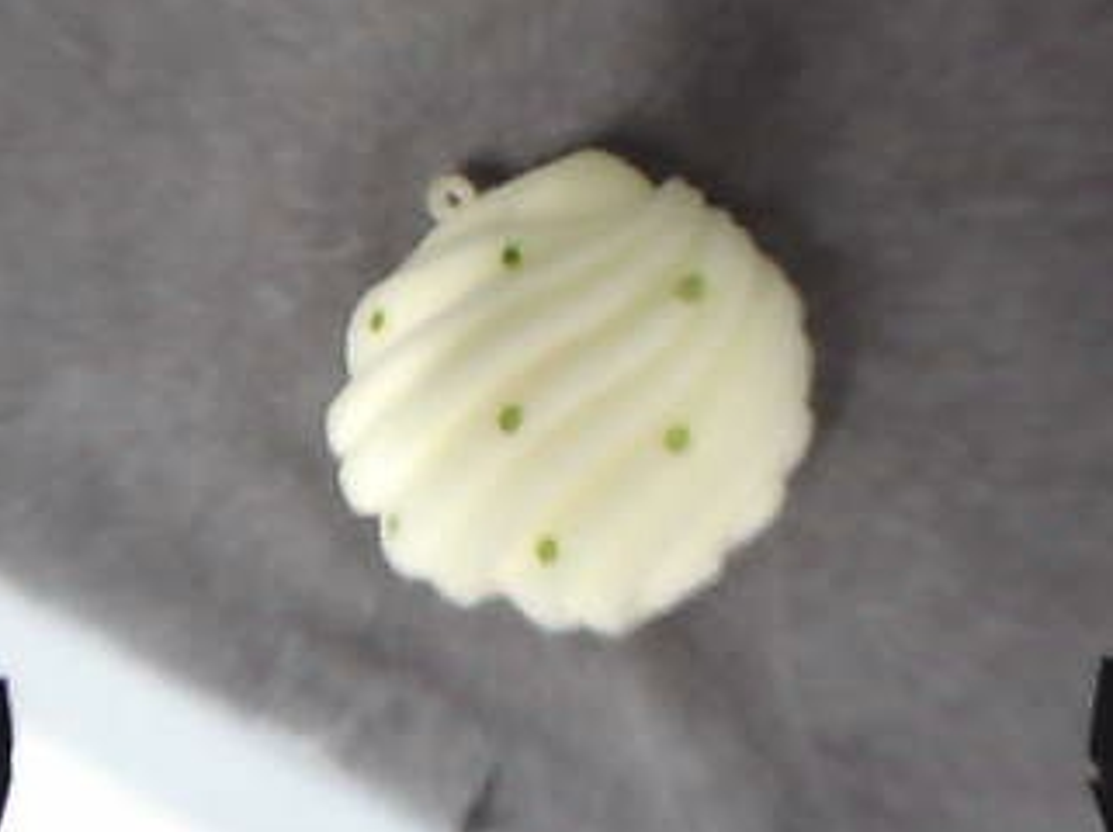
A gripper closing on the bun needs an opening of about 2.1 inches.
